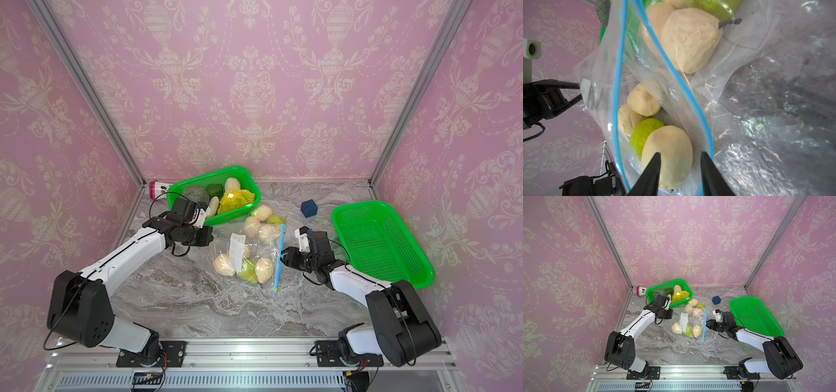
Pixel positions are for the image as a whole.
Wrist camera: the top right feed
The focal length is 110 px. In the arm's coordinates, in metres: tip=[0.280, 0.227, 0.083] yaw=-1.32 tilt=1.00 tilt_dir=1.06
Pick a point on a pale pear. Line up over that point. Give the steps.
Pale pear: at (668, 152)
Where the gripper would land: (721, 144)
Offset right in the picture: about -0.040 m
Offset up in the picture: about -0.006 m
Picture right, in the arm's axes = (cos(yaw), sin(yaw)) = (cos(-1.32), sin(-1.32)) = (0.248, -0.969)
Picture up, in the arm's axes = (-sin(yaw), cos(yaw)) = (0.969, 0.248)
Move = offset right * picture right + offset up * picture up = -0.040 * (0.248, -0.969) + (-0.006) * (0.969, 0.248) = (-0.016, 0.037) m
New position = tip + move = (0.280, 0.227) + (-0.016, 0.037) = (0.264, 0.264) m
Length of the move = sqrt((-0.016)^2 + 0.037^2) = 0.040 m
Already lined up (within 0.02 m)? 0.040 >= 0.02, so no
